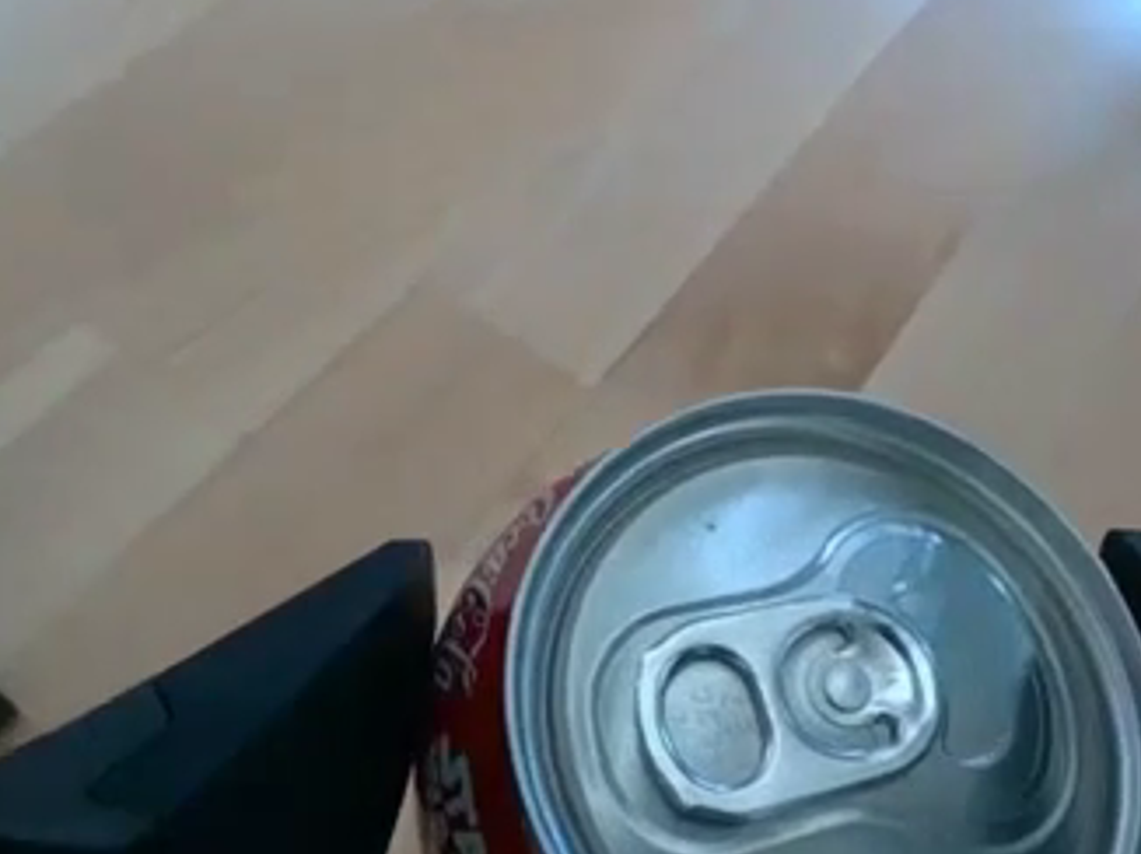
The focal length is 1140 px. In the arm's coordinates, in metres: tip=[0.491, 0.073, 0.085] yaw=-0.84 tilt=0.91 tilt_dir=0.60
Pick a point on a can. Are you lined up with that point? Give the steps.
Can: pixel (796, 750)
Where the gripper would land if lowered vertically: (744, 587)
Gap right in the image ~ -0.002 m
Gap up in the image ~ -0.021 m
Image right, in the arm's axes = (cos(yaw), sin(yaw)) = (cos(-0.84), sin(-0.84)) = (0.667, -0.745)
Image up, in the arm's axes = (-sin(yaw), cos(yaw)) = (0.745, 0.667)
Move = gap right * image right + gap up * image up = -0.002 * (0.667, -0.745) + (-0.021) * (0.745, 0.667) = (-0.017, -0.013) m
Goal = tip + move = (0.491, 0.073) + (-0.017, -0.013) = (0.474, 0.060) m
Length of the move = sqrt((-0.017)**2 + (-0.013)**2) = 0.021 m
Lined up (within 0.02 m)? 0.021 >= 0.02, so no
